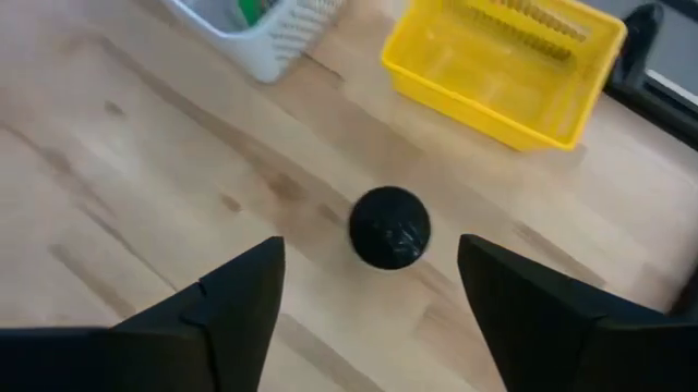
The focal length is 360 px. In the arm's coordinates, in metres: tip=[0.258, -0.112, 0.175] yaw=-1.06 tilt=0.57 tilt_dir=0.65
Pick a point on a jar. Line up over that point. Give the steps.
Jar: at (389, 227)
Where the gripper would land: (380, 261)
Error right in the picture: about 0.005 m
Error up in the picture: about 0.017 m
Picture right, in the arm's axes = (cos(yaw), sin(yaw)) = (cos(-1.06), sin(-1.06)) = (0.489, -0.872)
Picture up, in the arm's axes = (-sin(yaw), cos(yaw)) = (0.872, 0.489)
Move = error right * picture right + error up * picture up = 0.005 * (0.489, -0.872) + 0.017 * (0.872, 0.489) = (0.017, 0.004) m
New position = tip + move = (0.258, -0.112) + (0.017, 0.004) = (0.275, -0.108) m
Length of the move = sqrt(0.017^2 + 0.004^2) = 0.017 m
Lined up before the move (within 0.02 m)? 0.017 < 0.02, so yes
